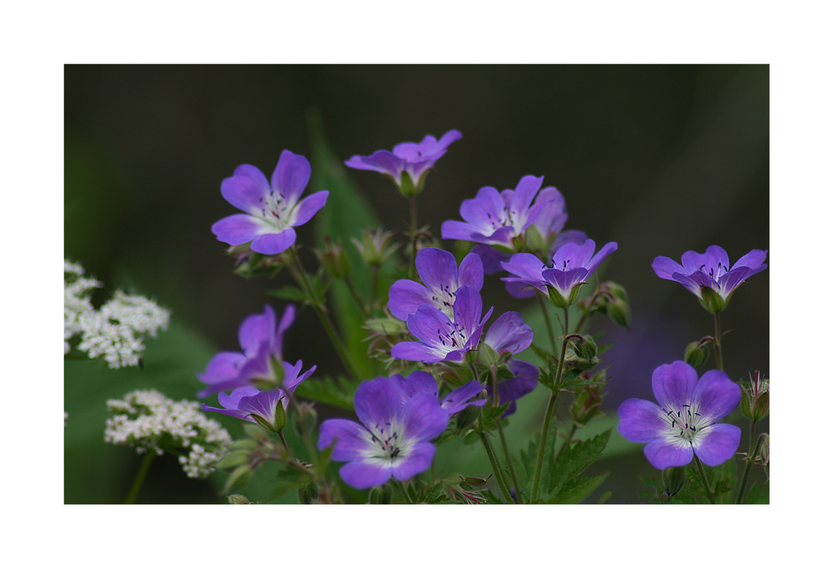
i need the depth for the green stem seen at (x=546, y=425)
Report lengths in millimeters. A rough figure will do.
205 mm
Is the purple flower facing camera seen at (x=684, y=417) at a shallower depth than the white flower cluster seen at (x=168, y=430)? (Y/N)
Y
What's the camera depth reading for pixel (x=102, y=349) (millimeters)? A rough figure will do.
249 mm
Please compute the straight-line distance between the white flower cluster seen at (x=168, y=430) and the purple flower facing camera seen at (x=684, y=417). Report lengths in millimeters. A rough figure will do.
139 mm
